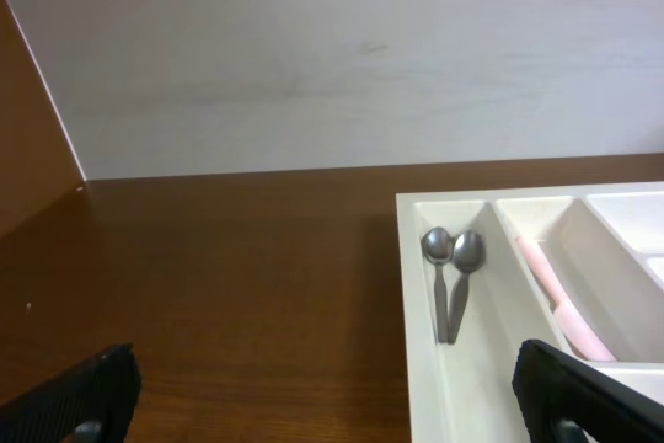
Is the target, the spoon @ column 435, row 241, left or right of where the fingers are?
Right!
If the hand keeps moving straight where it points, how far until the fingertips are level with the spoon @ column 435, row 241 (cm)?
Close to 27.7 cm.
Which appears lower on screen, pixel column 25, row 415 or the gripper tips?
Pixel column 25, row 415 is lower in the photo.
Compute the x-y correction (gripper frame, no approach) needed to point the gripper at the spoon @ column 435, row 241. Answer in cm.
Shift 10.5 cm right and 11.9 cm down.
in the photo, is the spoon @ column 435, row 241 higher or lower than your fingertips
The spoon @ column 435, row 241 is higher in the photo.
